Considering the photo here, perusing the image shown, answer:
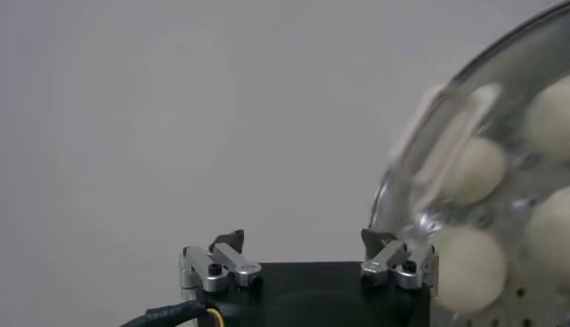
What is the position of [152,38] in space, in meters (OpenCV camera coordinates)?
(-0.250, -0.236, 0.536)

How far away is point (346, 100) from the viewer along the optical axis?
0.548 metres

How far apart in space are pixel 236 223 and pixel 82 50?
0.435 m

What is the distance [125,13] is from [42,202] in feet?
1.336

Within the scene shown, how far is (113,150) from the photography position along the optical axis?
1.864 ft

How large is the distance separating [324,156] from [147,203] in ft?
1.192

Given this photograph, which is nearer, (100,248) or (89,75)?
(89,75)

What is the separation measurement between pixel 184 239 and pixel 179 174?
5.03 inches

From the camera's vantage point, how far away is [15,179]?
1.893 feet

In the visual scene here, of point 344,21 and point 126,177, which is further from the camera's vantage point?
point 126,177

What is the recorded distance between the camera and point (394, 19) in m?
0.528

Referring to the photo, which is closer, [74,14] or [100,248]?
[74,14]

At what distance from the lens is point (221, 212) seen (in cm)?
57.0

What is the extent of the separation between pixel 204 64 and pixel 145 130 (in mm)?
170

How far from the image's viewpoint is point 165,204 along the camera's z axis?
579 mm

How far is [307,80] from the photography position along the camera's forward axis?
0.543 m

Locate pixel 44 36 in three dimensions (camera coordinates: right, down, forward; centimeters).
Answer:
(-45.2, -24.0, 53.8)

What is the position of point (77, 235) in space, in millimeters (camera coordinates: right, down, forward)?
(-429, 140, 590)

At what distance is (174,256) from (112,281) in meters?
0.144

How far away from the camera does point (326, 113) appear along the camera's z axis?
55.3 cm

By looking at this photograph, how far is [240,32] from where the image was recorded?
53.2 centimetres
